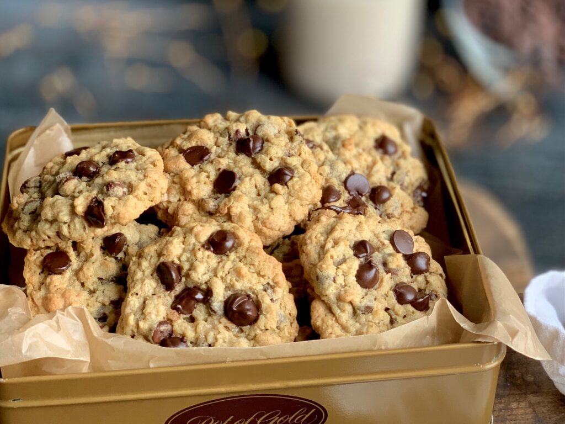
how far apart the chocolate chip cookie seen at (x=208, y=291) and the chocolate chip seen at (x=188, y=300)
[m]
approximately 0.009 metres
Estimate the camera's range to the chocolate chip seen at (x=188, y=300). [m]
approximately 0.418 metres
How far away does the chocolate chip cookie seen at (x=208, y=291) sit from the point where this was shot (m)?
approximately 0.422 metres
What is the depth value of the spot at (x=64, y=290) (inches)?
approximately 16.9 inches
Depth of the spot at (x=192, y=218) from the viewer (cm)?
approximately 44.9 centimetres
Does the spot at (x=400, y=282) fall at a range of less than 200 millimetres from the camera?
no
